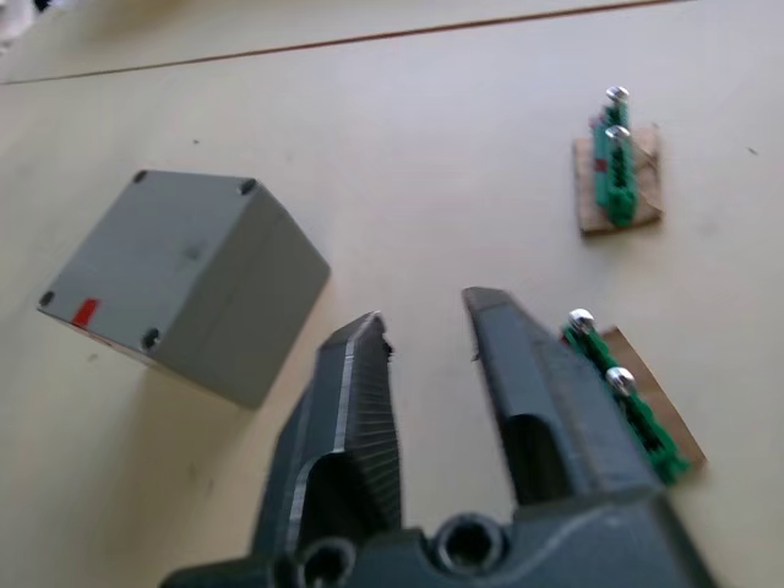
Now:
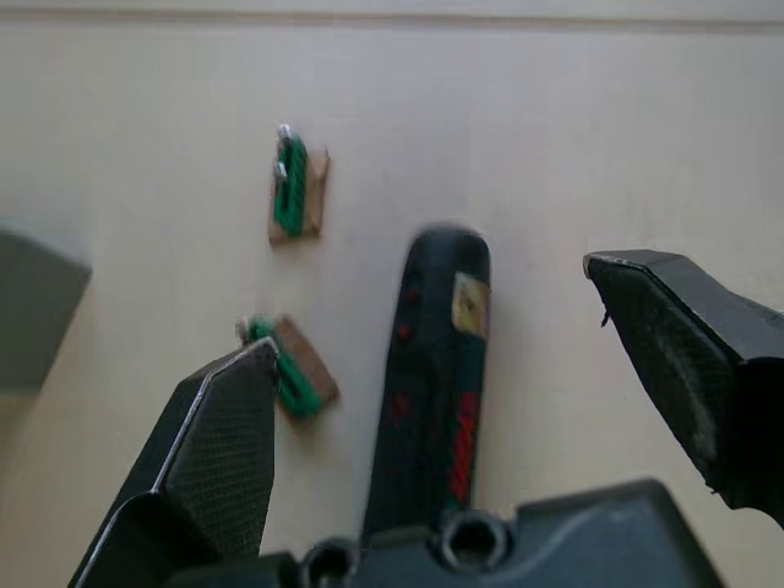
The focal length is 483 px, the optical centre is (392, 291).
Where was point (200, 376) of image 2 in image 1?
on the gripper
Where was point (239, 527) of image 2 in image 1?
on the gripper
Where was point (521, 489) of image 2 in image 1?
out of view
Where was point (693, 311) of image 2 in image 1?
on the gripper
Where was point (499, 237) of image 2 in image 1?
out of view
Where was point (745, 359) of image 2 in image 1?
on the gripper
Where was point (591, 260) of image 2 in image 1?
on the gripper
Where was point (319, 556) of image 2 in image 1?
on the gripper
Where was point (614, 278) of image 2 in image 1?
on the gripper
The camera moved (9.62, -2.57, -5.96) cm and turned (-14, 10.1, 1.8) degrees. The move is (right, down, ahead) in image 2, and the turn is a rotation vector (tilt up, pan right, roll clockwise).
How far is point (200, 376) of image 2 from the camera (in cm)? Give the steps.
Match in image 1: it moves with the camera, so can't triangulate
Estimated depth: about 7.8 cm
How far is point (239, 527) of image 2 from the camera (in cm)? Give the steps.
Match in image 1: it moves with the camera, so can't triangulate
Estimated depth: about 7.4 cm
